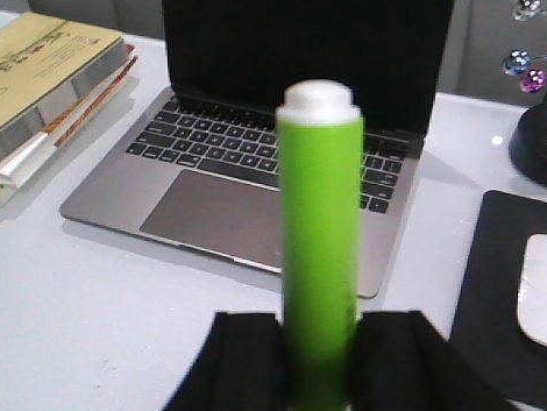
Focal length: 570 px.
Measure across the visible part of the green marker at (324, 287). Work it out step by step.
Actual span ≈ 1.3 cm
Endpoints: (283, 287), (356, 287)
Apparent span = 356 - 283 = 73 px
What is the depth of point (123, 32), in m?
1.043
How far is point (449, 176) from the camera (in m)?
0.572
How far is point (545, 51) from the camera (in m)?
0.786
